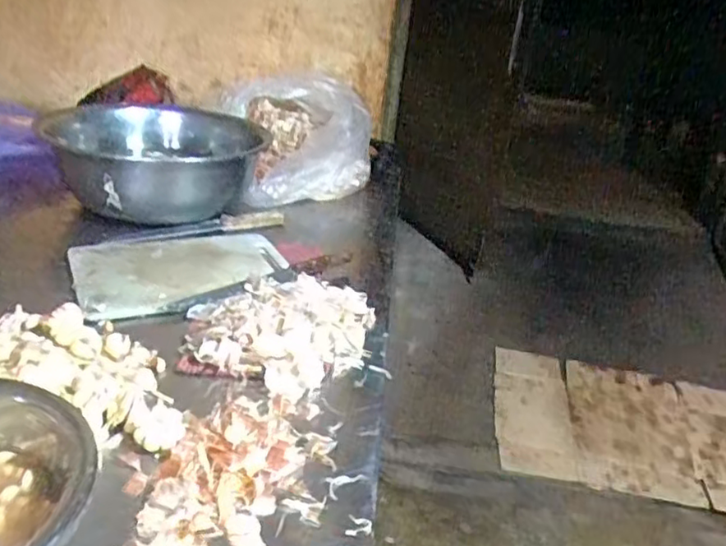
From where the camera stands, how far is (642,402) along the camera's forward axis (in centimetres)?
212.2

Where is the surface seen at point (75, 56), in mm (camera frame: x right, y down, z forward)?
(-766, -578, 1663)

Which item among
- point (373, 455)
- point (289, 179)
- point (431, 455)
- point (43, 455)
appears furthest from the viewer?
point (431, 455)

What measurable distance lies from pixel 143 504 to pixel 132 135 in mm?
922

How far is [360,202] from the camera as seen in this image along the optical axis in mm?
1524

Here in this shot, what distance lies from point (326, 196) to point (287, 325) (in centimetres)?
66.1

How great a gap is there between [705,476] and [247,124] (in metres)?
1.646

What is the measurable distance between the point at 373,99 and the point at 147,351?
3.543 feet

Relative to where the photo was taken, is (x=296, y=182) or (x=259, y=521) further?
(x=296, y=182)

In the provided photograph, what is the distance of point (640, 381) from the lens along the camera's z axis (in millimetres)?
2196

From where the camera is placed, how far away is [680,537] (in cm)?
160.3

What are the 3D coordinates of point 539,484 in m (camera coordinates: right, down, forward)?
(0.514, 0.617, 1.818)

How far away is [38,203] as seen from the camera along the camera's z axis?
3.668 ft

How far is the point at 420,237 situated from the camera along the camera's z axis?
2.516m

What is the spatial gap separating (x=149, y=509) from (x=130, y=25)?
134.3cm

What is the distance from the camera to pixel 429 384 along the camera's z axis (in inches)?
80.06

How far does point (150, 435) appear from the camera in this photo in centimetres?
65.6

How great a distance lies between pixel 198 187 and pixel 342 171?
357 mm

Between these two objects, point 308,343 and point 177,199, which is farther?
point 177,199

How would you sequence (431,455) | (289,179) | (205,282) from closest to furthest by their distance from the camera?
1. (205,282)
2. (289,179)
3. (431,455)

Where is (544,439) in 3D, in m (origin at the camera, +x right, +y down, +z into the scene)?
(0.571, 0.522, 1.957)

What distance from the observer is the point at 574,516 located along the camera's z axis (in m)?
1.691

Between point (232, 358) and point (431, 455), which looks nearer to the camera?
point (232, 358)
